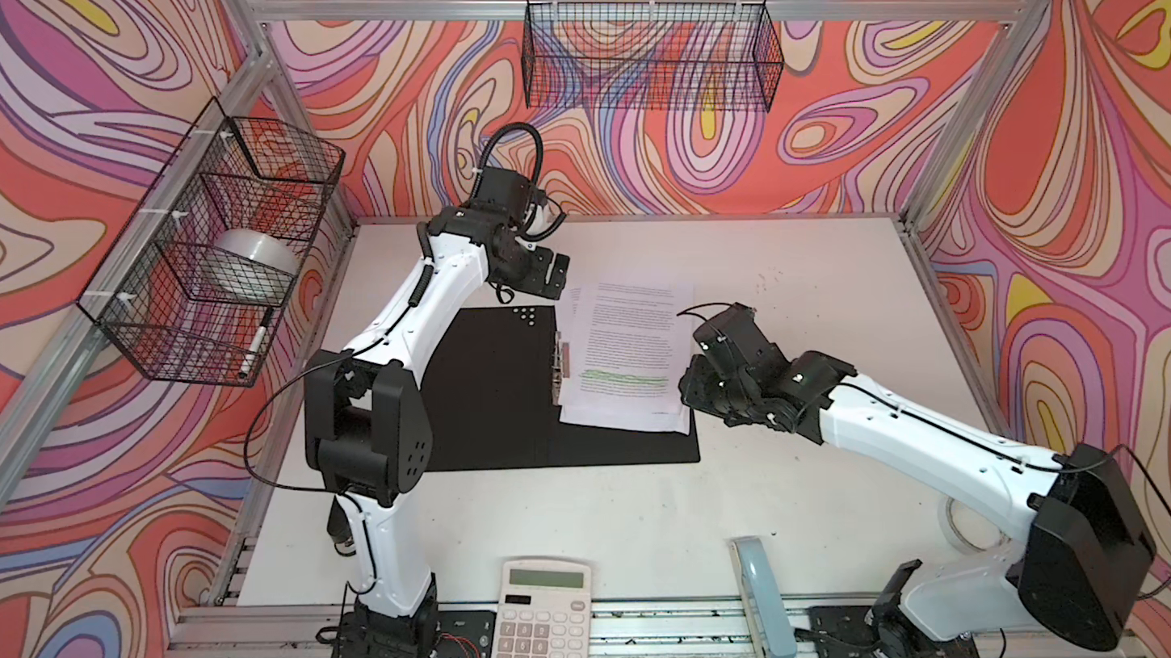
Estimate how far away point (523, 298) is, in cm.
110.4
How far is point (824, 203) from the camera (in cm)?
127.5
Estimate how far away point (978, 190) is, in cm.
106.9
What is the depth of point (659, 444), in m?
0.924
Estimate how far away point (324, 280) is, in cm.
119.1
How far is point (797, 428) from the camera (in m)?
0.598
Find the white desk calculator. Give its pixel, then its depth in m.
(545, 605), 0.755 m
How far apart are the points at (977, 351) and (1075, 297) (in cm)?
26.3
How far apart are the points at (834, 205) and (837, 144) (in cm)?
16.8
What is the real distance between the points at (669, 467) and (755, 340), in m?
0.342
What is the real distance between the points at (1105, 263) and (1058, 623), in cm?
54.8
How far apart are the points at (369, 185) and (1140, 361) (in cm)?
127.2
